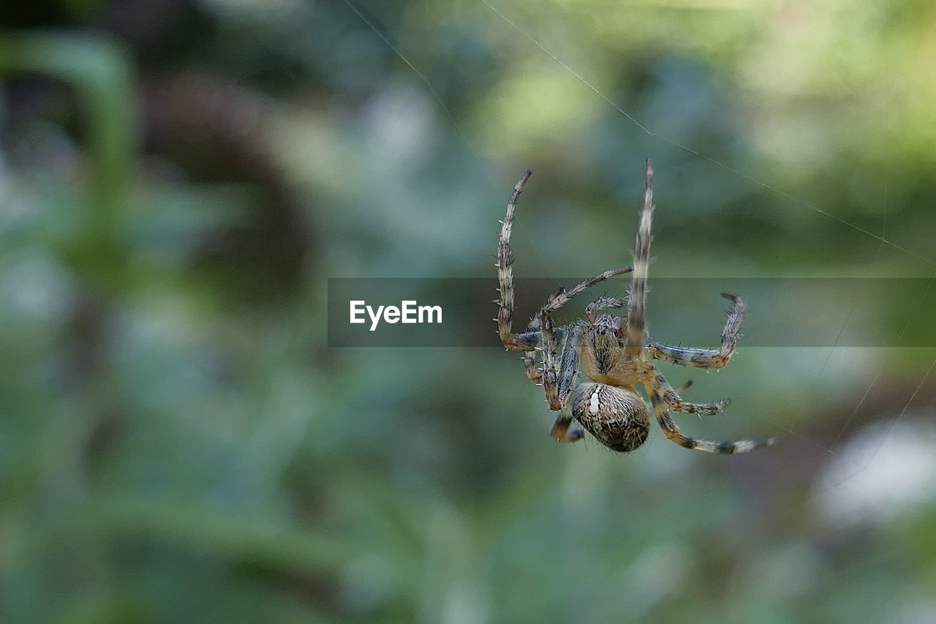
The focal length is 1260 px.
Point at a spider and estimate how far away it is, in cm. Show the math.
Location: (609, 353)
Endpoints: (497, 246), (744, 451)
Size in the image = √((744 - 497)² + (451 - 246)²) = 321 px
Physical size ≈ 3.0 cm
Distance from the camera = focal length · physical size / size in the image = 1260 · 3.0 / 321 = 11.8 cm
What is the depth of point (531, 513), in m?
0.153
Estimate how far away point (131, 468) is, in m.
0.156
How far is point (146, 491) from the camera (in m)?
0.153
